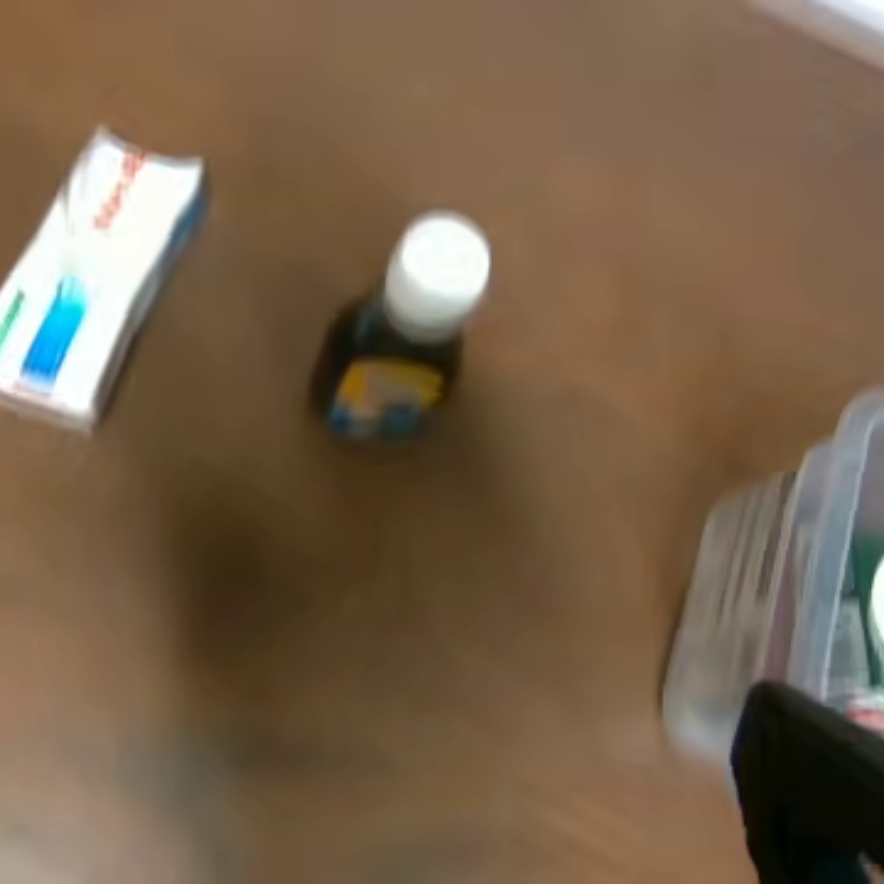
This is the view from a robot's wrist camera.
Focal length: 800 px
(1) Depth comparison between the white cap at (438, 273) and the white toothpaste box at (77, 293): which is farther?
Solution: The white toothpaste box sits farther back.
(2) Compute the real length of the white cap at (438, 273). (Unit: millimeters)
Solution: It comes to about 42 mm.
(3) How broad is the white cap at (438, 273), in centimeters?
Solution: That'd be about 3.0 cm.
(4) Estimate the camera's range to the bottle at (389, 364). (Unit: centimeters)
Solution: About 28.2 cm.
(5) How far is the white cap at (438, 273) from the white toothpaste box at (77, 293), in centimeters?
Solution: They're about 14.7 cm apart.
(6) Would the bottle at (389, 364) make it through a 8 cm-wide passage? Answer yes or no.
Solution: Yes
